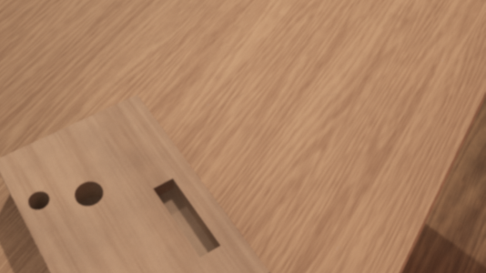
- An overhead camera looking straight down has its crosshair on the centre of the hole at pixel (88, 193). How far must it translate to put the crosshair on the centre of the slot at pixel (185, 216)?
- 7 centimetres.
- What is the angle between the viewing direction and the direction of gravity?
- 37°.
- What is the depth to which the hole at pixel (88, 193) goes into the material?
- 2 centimetres.
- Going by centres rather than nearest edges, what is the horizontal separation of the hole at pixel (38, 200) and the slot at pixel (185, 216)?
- 10 centimetres.
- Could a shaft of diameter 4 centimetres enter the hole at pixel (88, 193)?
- Nope.
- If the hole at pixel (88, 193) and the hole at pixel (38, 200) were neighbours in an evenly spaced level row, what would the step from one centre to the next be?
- 3 centimetres.
